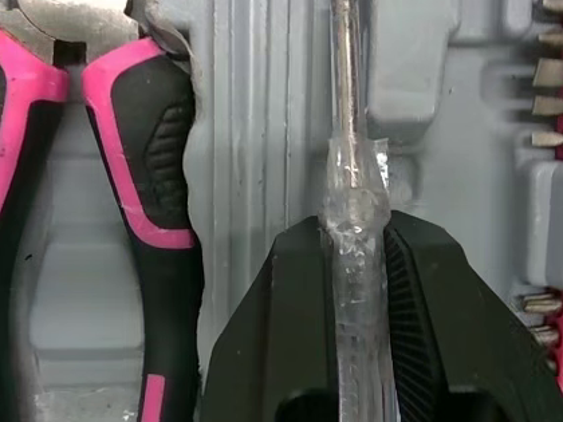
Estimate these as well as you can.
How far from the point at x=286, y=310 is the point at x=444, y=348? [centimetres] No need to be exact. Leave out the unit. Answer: 2
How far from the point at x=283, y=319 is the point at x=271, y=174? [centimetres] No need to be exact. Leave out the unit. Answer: 6
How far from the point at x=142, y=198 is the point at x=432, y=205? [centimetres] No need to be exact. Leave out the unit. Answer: 7
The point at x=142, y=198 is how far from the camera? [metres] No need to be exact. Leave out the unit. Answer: 0.11
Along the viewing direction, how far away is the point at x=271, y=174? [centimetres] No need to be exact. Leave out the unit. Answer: 12
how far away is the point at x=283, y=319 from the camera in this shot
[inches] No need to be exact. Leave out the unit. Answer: 3
